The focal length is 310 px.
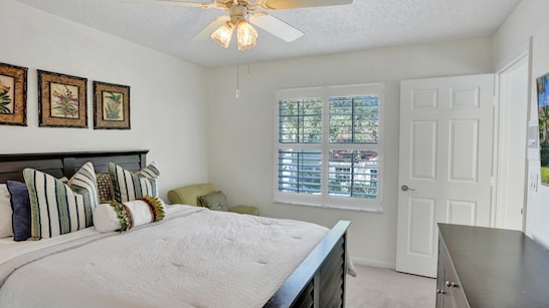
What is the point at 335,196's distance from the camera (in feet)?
12.3

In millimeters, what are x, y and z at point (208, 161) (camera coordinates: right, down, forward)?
(-970, 102, 4479)

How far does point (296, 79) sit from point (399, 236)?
221 centimetres

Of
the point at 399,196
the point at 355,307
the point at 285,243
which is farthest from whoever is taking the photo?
the point at 399,196

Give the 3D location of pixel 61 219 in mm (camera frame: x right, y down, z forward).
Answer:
(-1428, 438, 2030)

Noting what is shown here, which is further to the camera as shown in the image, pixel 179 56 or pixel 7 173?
pixel 179 56

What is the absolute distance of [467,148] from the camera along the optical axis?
10.0ft

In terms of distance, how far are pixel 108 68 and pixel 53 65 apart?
1.70ft

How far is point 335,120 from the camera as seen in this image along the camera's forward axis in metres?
3.72

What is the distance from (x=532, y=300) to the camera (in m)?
1.13

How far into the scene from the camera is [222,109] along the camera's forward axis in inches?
171

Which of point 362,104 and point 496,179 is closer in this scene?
point 496,179

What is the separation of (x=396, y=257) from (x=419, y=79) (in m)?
1.94

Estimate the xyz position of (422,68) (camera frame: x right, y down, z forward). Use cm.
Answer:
(160, -92, 332)

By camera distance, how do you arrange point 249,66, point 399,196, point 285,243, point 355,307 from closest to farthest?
point 285,243 < point 355,307 < point 399,196 < point 249,66

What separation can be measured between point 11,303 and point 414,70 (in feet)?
12.3

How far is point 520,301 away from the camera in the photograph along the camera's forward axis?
3.67 ft

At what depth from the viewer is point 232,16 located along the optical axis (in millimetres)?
1855

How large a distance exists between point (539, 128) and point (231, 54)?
3.02 meters

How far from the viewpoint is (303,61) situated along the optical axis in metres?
3.85

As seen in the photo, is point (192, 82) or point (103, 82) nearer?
point (103, 82)

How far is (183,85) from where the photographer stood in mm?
3990

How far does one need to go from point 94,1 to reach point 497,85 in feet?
11.6
